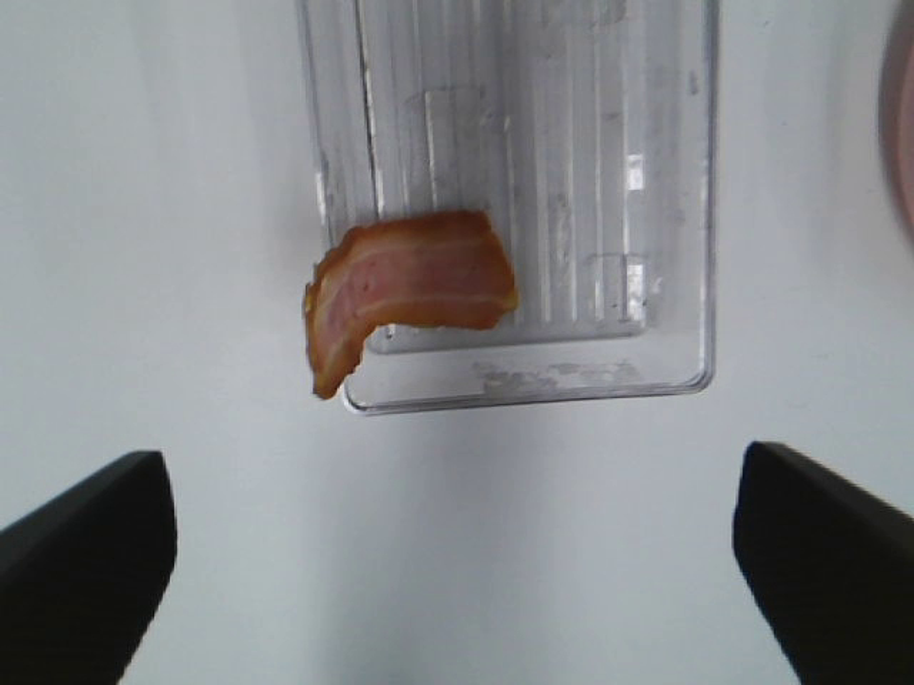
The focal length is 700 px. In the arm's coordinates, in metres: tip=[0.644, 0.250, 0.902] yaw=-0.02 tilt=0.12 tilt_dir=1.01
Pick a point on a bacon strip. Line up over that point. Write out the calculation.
Bacon strip: at (436, 270)
Spot straight below the gripper: (420, 284)
Offset right in the picture ≈ 0.007 m
Offset up in the picture ≈ 0.005 m
Picture right, in the arm's axes = (cos(yaw), sin(yaw)) = (cos(-0.02), sin(-0.02)) = (1.000, -0.020)
Picture up, in the arm's axes = (-sin(yaw), cos(yaw)) = (0.020, 1.000)
Move = offset right × picture right + offset up × picture up = 0.007 × (1.000, -0.020) + 0.005 × (0.020, 1.000) = (0.007, 0.005) m
Target = tip + move = (0.644, 0.250) + (0.007, 0.005) = (0.651, 0.255) m
Length of the move = √(0.007² + 0.005²) = 0.009 m
Lined up before the move (within 0.02 m)? 0.009 < 0.02, so yes
